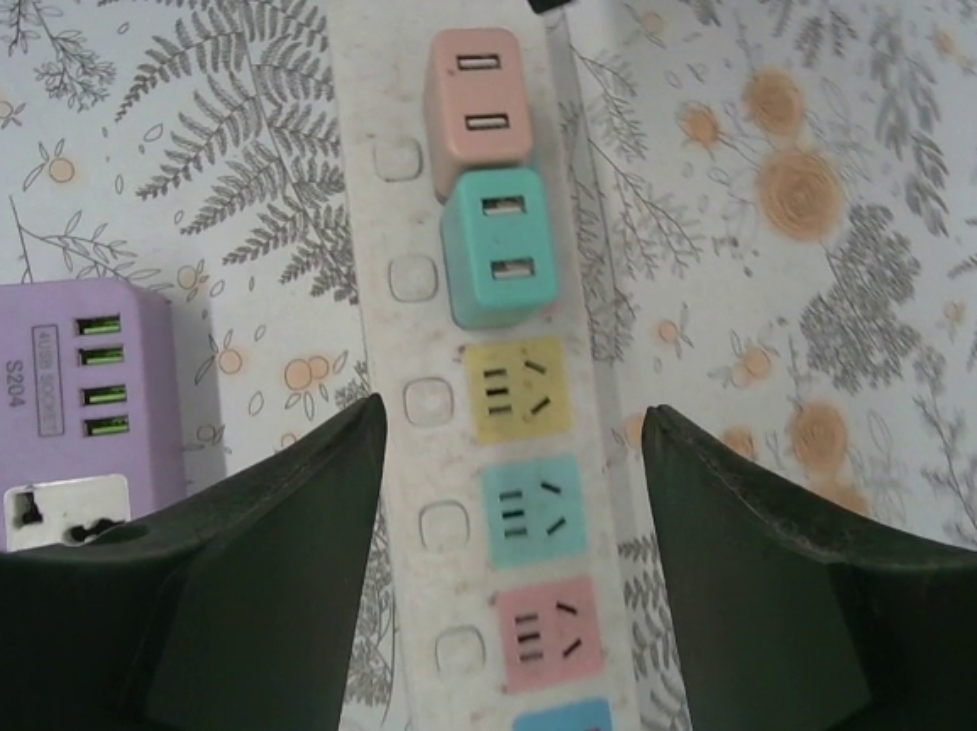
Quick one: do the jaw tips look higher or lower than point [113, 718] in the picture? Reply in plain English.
The jaw tips are higher in the picture.

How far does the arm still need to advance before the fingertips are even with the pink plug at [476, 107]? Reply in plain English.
Looks like 8.7 cm.

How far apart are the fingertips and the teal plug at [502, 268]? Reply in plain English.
5.3 cm, roughly.

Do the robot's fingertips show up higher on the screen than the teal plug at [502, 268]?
No.

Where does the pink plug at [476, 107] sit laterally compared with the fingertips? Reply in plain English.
I'd say 1.1 cm left.

